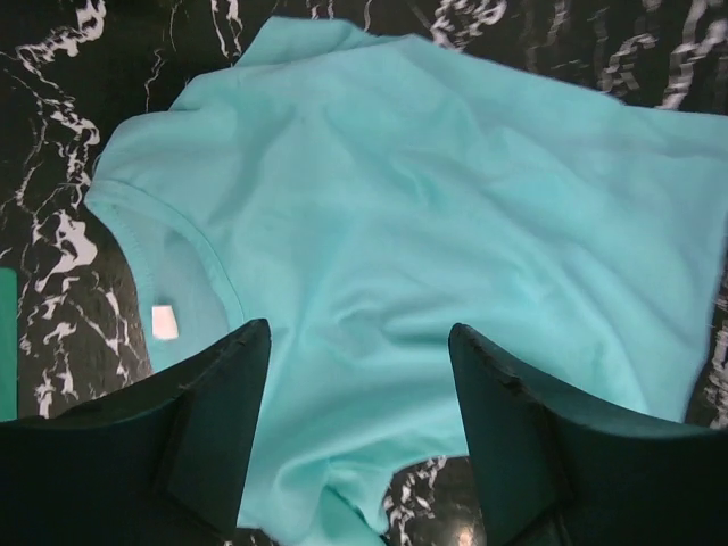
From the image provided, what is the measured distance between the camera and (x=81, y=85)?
0.960ft

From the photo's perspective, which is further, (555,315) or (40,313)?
(555,315)

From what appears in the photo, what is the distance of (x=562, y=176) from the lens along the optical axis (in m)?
0.38

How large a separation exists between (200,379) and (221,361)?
1.2 cm

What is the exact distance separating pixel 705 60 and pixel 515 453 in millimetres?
468

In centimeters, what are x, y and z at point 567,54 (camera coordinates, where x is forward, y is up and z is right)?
(36.3, 18.5, 16.6)

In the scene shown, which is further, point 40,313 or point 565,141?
point 565,141

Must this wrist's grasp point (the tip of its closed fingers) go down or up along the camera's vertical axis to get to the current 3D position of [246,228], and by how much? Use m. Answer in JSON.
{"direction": "up", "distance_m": 0.053}

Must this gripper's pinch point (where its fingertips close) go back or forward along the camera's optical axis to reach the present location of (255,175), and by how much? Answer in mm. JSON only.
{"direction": "forward", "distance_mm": 150}

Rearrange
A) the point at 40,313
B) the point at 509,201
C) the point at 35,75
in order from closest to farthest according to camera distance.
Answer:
the point at 35,75
the point at 40,313
the point at 509,201

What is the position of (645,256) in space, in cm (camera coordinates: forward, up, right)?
(40.8, 1.9, 26.0)

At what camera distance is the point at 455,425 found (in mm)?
378

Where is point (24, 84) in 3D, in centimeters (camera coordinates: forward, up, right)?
(28.6, 12.5, -22.2)

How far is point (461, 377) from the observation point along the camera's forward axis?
13.7 cm

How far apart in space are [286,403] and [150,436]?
0.29 metres

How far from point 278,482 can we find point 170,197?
0.687ft

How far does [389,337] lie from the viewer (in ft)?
1.20

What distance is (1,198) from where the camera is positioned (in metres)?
0.29

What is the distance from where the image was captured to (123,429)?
0.06 m

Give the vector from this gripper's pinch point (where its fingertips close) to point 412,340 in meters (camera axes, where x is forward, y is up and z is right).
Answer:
(0.215, -0.033, 0.040)

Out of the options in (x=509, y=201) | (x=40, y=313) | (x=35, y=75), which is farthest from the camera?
(x=509, y=201)

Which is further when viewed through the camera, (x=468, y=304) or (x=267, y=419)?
(x=468, y=304)

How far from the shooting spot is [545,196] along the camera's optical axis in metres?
0.38

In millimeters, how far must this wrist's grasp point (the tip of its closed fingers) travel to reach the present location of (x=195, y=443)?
72

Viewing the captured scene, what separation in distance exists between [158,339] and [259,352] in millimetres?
224

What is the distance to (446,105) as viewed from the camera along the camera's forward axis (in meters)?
0.34

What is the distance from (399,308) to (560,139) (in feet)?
0.65
